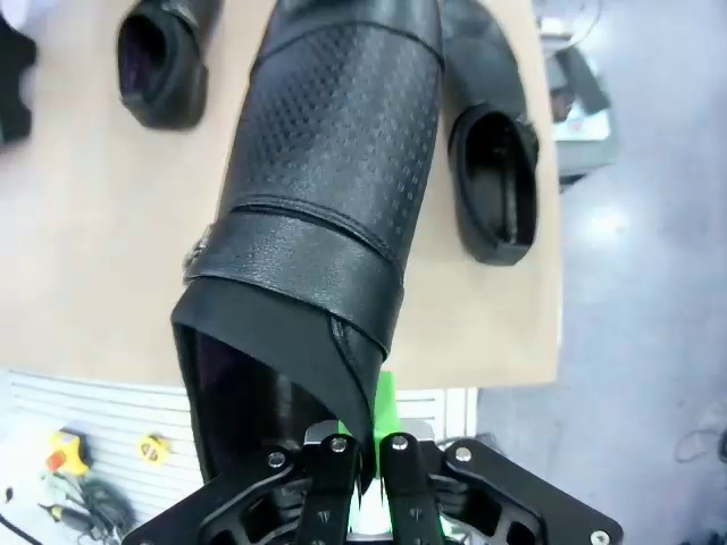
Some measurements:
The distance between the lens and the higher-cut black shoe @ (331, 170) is 10.7 cm.
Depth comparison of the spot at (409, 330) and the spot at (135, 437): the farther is the spot at (135, 437).
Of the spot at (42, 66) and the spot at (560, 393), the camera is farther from the spot at (560, 393).
